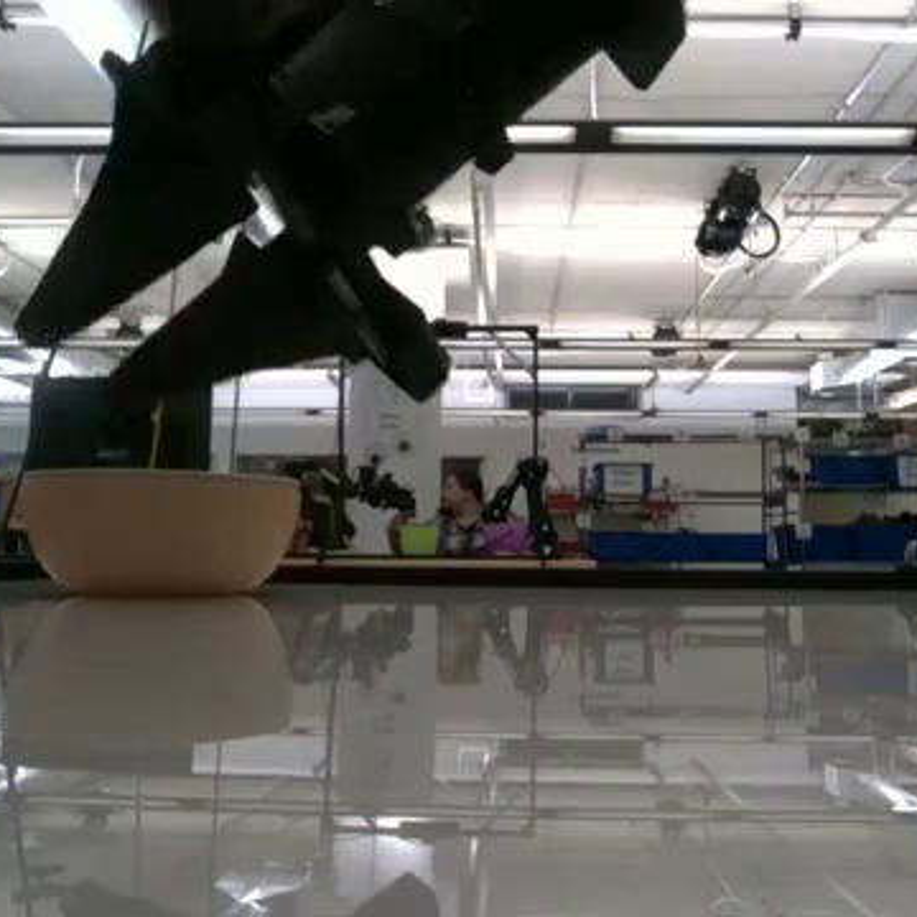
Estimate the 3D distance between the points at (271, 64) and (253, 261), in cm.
6.1
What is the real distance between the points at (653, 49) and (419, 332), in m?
0.119
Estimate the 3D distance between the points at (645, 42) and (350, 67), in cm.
10.0
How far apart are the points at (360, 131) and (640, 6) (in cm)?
10.2
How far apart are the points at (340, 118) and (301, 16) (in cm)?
4.9
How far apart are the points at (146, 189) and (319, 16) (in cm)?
7.9
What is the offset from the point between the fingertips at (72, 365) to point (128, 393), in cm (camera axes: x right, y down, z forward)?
1.2, 0.7, 1.1
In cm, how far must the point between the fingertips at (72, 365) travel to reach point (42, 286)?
2.5
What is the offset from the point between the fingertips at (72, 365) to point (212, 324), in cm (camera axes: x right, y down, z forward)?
3.4, -1.5, 2.0
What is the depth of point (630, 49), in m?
0.277
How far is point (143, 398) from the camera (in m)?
0.256
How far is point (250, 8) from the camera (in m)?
0.186
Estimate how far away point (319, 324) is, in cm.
25.7
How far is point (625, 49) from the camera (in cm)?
27.9
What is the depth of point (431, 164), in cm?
24.7
